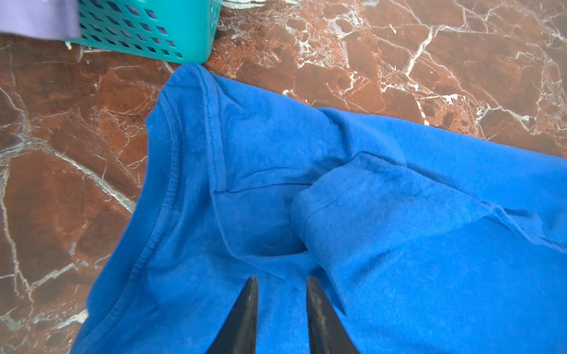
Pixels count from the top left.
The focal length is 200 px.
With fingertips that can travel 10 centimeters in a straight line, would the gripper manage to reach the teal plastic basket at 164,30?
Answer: Nope
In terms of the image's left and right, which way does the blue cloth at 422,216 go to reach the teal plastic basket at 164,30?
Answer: Left
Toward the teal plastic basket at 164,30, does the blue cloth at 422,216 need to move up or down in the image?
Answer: Up
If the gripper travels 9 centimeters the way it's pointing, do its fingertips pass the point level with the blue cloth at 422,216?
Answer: Yep
